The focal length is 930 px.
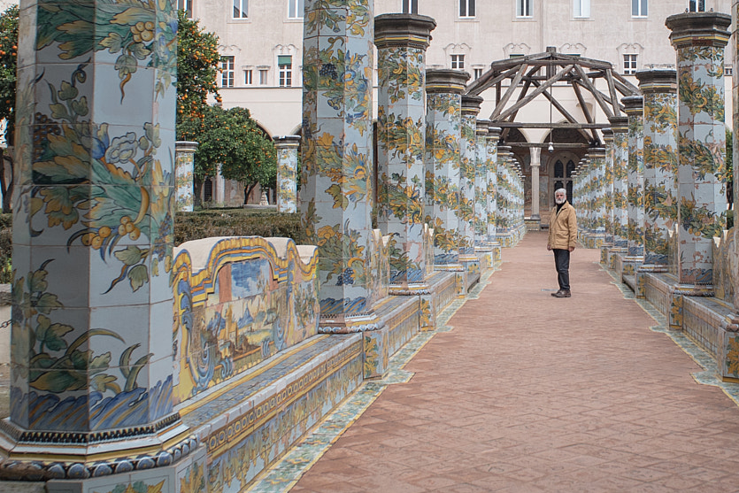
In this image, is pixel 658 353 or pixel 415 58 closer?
pixel 658 353

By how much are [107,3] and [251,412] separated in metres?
2.30

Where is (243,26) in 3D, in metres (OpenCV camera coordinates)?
(-4.91, -8.94, 38.38)

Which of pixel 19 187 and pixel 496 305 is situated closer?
pixel 19 187

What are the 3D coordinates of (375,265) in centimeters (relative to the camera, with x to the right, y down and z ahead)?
(10, 17, 967)

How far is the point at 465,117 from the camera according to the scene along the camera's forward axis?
18423 mm

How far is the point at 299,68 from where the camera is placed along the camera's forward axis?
39981 mm

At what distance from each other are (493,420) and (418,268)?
4.51m

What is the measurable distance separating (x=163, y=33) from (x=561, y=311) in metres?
9.30

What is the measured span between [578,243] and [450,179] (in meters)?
12.1

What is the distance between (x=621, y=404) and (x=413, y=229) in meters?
4.41

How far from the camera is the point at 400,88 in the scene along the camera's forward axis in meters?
10.6

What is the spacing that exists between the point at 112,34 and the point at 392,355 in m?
5.73

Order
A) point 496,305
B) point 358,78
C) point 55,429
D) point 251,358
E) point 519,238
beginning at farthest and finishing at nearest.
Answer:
point 519,238, point 496,305, point 358,78, point 251,358, point 55,429

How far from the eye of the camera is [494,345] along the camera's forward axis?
383 inches

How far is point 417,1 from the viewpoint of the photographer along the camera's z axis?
1461 inches

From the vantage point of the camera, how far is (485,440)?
19.4 feet

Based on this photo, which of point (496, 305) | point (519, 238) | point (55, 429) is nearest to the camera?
point (55, 429)

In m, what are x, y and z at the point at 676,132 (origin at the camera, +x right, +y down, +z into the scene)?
(3.90, -1.44, 11.33)

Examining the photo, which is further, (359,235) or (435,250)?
(435,250)

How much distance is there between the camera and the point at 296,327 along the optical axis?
23.5ft

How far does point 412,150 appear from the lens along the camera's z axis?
10.6 meters

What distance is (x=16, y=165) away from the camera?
12.9 ft
